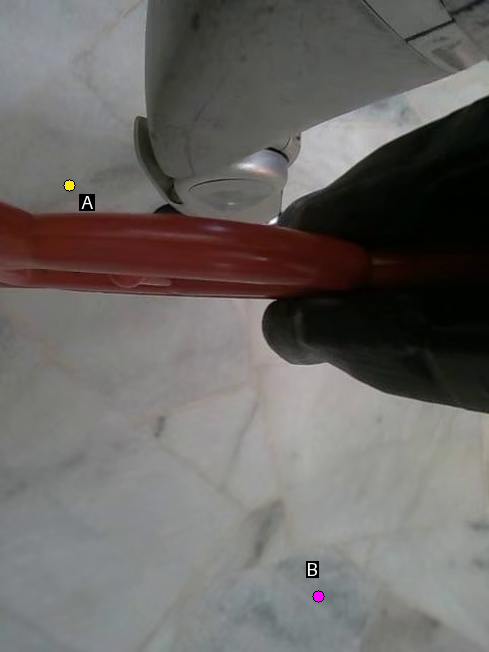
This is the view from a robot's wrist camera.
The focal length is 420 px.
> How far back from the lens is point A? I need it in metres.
0.55
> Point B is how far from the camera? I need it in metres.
0.67
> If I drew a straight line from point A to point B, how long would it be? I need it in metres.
0.74
